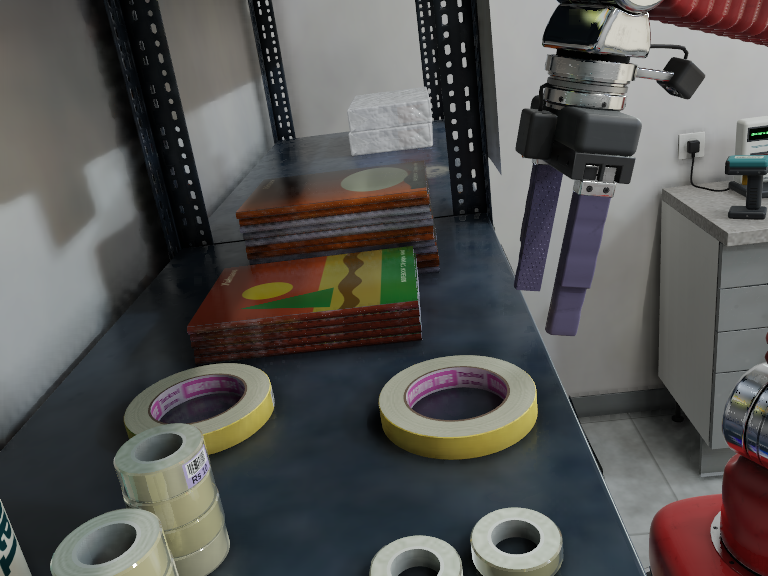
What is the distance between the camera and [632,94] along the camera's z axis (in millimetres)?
2236

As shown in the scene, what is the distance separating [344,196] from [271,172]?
2.438ft

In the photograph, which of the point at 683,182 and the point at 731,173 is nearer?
the point at 731,173

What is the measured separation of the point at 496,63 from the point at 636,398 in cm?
135.2

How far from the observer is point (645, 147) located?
90.48 inches

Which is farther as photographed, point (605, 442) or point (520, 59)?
point (605, 442)

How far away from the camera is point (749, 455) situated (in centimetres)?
84.3

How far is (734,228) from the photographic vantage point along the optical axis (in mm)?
1897

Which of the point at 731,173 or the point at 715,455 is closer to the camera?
the point at 731,173

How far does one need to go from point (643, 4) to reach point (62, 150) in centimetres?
61.1

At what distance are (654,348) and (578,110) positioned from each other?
2259mm

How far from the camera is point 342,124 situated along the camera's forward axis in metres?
2.29

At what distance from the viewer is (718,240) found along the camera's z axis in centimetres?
193.9

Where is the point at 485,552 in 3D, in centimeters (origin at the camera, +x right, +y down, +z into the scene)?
(5.5, 14.3, 37.7)

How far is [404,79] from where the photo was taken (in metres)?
2.23

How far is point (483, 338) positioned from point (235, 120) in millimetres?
1097

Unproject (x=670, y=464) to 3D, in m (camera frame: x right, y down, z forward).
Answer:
(0.969, 0.597, 2.356)

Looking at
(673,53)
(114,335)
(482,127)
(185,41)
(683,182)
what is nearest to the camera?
(114,335)

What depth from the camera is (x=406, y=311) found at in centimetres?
64.1

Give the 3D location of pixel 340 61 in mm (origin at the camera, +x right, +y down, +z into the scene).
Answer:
(-138, -720, 2213)

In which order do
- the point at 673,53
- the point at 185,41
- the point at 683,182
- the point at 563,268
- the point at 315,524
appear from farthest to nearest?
the point at 683,182
the point at 673,53
the point at 185,41
the point at 563,268
the point at 315,524

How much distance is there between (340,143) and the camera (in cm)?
172.1

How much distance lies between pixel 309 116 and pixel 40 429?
182.1 centimetres
